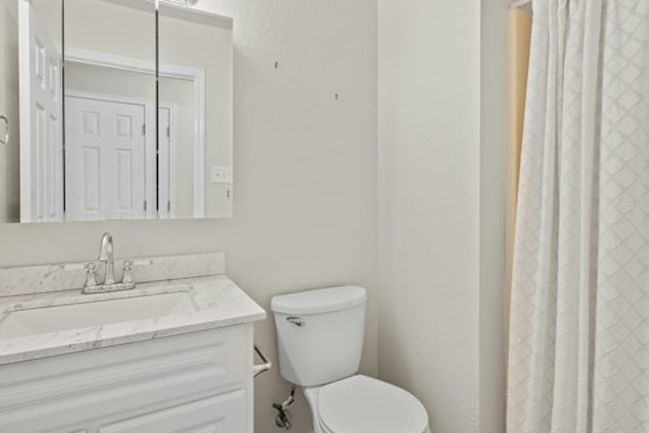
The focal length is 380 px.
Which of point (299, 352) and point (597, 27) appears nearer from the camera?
point (597, 27)

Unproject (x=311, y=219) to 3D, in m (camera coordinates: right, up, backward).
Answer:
(-0.06, -0.01, -1.80)

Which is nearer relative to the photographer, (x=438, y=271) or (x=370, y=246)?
(x=438, y=271)

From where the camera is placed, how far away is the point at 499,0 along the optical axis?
1342mm

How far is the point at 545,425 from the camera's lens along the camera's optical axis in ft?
4.21

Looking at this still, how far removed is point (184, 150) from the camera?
152 cm

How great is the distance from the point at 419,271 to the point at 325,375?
0.60 metres

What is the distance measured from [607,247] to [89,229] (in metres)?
1.70

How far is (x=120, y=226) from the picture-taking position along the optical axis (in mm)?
1464

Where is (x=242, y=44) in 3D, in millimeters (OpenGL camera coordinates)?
(-343, 730, -1608)

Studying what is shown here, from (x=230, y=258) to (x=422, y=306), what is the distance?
855 millimetres

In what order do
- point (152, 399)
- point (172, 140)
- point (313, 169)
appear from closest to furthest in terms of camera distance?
point (152, 399)
point (172, 140)
point (313, 169)

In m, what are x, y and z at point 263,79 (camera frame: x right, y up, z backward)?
(-0.26, 0.60, -1.66)

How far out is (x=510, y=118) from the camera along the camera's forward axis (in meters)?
1.36

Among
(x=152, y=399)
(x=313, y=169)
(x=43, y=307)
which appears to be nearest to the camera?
(x=152, y=399)

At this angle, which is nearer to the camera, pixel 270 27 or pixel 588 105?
pixel 588 105

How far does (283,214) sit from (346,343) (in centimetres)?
63

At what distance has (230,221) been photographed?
165 centimetres

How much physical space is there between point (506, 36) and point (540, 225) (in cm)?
71

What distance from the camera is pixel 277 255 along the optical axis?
1.74m

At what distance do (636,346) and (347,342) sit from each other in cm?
101

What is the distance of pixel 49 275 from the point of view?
1354 mm

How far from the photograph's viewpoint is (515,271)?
130 centimetres
